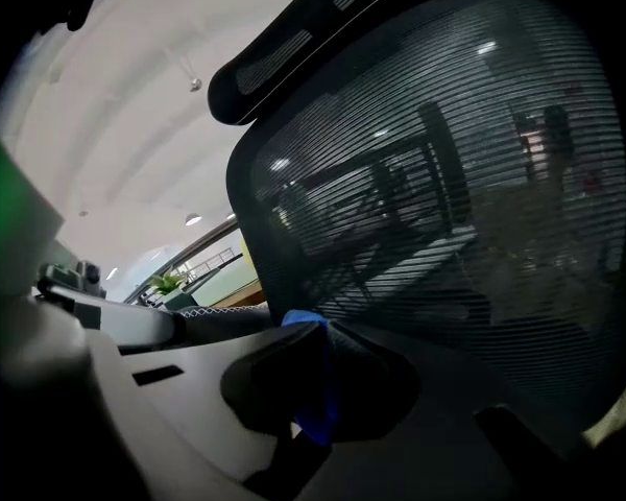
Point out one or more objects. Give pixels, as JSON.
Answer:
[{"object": "mesh", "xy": [456, 188]}, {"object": "cloth", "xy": [312, 402]}]

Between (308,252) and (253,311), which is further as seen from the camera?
(253,311)

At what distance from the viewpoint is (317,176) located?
5.73 inches

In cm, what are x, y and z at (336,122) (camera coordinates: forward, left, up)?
(12.0, -2.0, 11.7)

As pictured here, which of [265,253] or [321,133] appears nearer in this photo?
[321,133]

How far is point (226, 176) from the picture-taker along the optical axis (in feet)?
0.833

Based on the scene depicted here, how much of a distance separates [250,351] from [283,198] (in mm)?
159

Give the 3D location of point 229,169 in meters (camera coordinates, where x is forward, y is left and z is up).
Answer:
(0.245, 0.150, 0.141)

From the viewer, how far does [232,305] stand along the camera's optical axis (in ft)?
1.212

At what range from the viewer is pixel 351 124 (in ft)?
0.368

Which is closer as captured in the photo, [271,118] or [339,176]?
[339,176]

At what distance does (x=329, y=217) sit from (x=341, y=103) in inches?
4.30

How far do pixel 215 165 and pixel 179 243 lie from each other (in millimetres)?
3472

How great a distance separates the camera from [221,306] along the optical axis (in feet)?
1.300

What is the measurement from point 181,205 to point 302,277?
6.656 meters

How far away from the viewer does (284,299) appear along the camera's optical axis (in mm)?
217

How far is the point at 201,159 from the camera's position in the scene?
3.532 m

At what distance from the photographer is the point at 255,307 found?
0.873ft
